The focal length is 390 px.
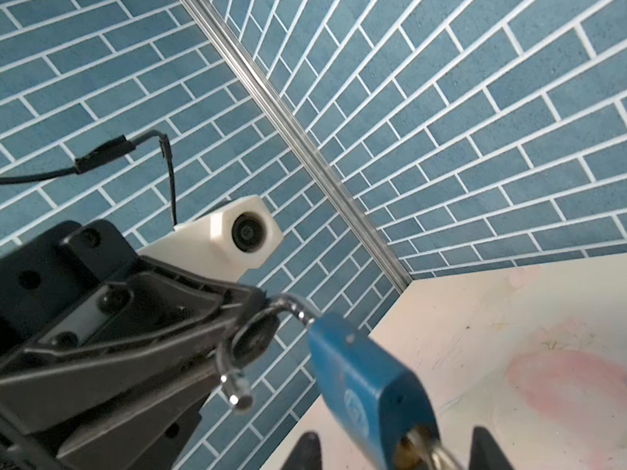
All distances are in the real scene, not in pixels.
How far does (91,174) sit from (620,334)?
77.4 cm

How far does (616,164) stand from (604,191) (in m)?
0.038

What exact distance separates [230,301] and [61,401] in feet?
0.166

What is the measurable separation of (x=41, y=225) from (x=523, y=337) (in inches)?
27.98

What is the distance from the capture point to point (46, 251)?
0.159m

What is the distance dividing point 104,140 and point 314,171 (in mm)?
366

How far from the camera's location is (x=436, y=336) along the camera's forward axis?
1.903 ft

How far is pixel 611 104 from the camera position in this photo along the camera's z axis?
1.121 feet

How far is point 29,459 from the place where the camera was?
0.449 ft

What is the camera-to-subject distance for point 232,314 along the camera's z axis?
0.431 feet

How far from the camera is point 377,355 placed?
0.091 m

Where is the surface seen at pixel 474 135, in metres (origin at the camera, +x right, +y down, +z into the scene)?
(0.222, -0.127, 0.497)

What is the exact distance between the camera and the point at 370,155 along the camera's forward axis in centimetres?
71.0

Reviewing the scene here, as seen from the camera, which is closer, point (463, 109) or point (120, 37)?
point (463, 109)

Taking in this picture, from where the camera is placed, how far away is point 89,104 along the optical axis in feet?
2.386

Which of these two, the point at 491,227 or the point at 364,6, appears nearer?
the point at 364,6

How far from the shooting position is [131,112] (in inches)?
29.42

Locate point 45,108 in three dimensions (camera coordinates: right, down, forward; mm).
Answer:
(-411, -189, 705)

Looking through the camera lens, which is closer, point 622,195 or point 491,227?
point 622,195

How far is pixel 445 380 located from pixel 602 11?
41.9cm

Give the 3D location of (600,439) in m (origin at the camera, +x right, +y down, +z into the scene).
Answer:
(0.231, 0.155, 0.277)

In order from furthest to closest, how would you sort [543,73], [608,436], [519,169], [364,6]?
1. [364,6]
2. [519,169]
3. [543,73]
4. [608,436]

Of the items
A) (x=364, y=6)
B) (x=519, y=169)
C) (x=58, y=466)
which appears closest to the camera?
(x=58, y=466)
